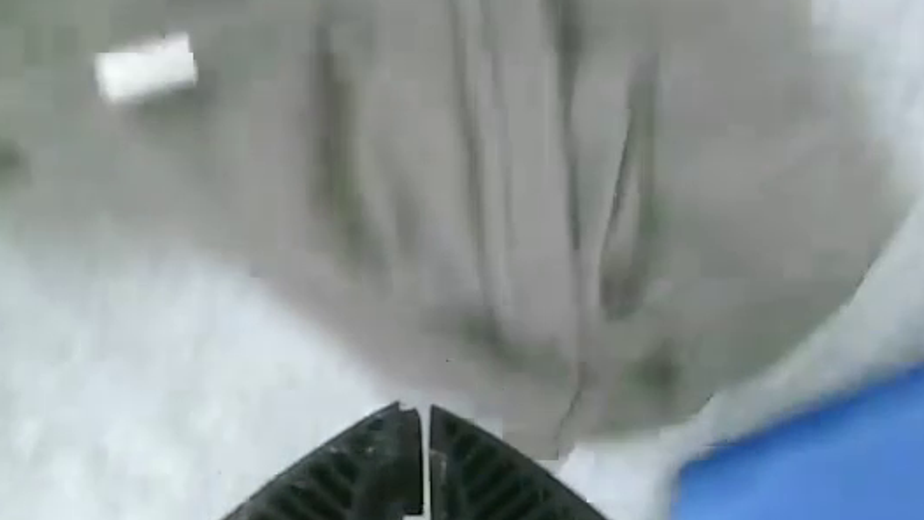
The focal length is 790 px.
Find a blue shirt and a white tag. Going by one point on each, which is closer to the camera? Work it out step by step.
Blue shirt: at (861, 492), depth ≈ 19.9 cm
White tag: at (144, 65), depth ≈ 17.6 cm
Depths: 17.6 < 19.9
Closer: white tag
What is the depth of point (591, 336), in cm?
19.9
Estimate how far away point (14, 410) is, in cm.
20.9
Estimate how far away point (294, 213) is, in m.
0.189
